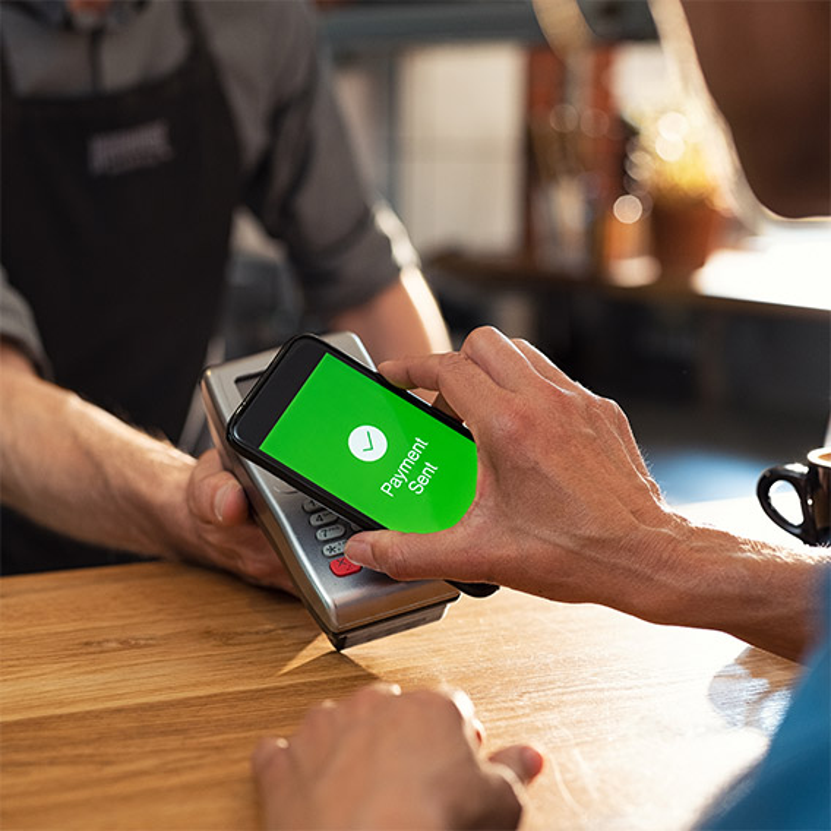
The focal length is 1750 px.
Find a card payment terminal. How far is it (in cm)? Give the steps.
Position in the image: (316, 528)
Opposite edges: (214, 367), (384, 634)
Size in pixels = √((384 − 214)² + (634 − 367)²) = 317 px
Actual size ≈ 14.8 cm
Distance from the camera = focal length × actual size ÷ size in pixels = 1750 × 14.8 ÷ 317 = 81.7 cm
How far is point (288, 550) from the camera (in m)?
0.823
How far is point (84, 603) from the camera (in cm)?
87.2
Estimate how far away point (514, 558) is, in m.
0.756
